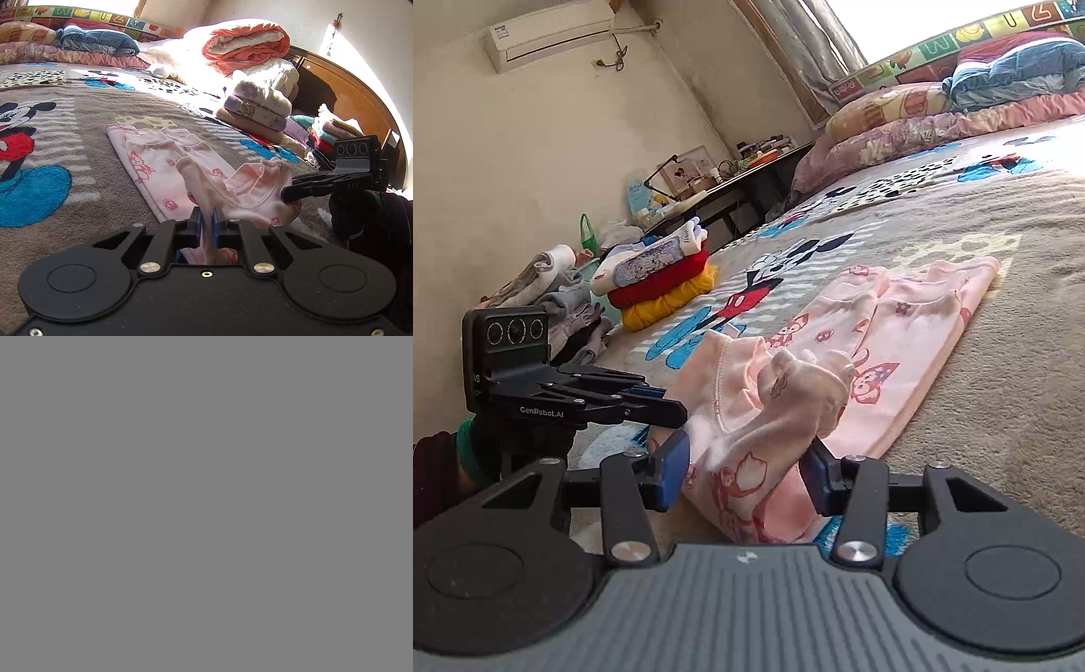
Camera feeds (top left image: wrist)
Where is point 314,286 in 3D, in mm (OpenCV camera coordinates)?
(34, 38, 46)

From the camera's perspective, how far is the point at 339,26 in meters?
0.831

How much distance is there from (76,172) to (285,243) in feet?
0.661

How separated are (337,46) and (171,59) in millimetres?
1157

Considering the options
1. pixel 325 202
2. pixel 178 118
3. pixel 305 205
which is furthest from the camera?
pixel 178 118

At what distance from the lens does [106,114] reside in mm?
330

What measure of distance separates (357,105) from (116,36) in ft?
5.015

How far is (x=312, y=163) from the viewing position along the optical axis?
1.798 feet

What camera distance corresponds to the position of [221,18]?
148.5cm

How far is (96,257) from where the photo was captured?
0.190 feet

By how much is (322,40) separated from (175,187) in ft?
4.760

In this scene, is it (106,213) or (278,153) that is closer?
(106,213)

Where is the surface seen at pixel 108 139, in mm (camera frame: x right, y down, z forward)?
(-146, -39, 255)

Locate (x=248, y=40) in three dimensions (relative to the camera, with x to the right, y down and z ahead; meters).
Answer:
(0.216, -0.674, 0.860)

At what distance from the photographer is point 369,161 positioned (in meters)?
0.206

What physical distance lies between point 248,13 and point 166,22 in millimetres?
750

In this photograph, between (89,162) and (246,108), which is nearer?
(89,162)

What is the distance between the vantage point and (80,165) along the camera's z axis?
184 mm

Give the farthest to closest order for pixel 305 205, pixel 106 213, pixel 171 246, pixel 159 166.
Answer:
1. pixel 305 205
2. pixel 159 166
3. pixel 106 213
4. pixel 171 246

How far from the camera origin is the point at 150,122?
1.245ft

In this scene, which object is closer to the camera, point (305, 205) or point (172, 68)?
point (305, 205)

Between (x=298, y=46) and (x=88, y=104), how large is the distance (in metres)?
1.404

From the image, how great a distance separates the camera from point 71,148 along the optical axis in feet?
0.662
